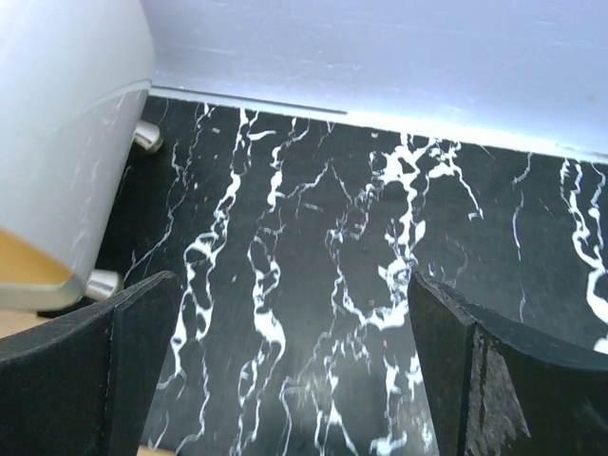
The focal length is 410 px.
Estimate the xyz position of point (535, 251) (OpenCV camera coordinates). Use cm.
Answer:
(16.2, 1.6, 28.2)

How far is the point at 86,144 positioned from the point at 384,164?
20.6 centimetres

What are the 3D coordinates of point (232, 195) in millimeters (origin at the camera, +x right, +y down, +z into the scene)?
(-56, -25, 324)

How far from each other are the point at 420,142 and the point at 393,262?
0.104 m

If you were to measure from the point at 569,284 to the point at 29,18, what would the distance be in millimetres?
333

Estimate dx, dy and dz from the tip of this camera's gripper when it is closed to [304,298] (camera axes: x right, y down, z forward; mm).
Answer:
(5, 30, 136)

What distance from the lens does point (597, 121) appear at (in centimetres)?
29.9

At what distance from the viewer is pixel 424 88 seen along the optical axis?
1.040 ft

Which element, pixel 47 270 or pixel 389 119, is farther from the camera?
pixel 389 119

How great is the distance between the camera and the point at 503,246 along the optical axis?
0.939 feet

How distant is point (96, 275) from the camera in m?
0.281

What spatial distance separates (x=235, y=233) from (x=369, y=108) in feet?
0.493

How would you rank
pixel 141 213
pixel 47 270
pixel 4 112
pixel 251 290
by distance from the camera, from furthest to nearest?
1. pixel 141 213
2. pixel 251 290
3. pixel 47 270
4. pixel 4 112

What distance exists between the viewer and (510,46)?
0.872ft

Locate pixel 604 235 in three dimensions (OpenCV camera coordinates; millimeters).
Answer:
(212, 5, 283)

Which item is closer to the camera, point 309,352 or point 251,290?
point 309,352

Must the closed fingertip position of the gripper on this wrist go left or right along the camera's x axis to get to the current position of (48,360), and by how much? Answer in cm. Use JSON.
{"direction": "left", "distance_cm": 4.2}

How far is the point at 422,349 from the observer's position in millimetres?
132

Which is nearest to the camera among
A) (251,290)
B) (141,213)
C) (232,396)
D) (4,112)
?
(4,112)

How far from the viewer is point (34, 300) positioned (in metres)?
0.225

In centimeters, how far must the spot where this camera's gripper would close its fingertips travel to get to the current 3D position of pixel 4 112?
12.7

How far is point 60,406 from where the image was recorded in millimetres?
79

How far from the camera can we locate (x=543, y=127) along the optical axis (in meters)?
0.314

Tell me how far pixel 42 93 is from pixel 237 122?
187 millimetres

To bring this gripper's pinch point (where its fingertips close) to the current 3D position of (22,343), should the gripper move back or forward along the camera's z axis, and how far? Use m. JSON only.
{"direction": "back", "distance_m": 0.067}

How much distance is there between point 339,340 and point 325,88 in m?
0.202
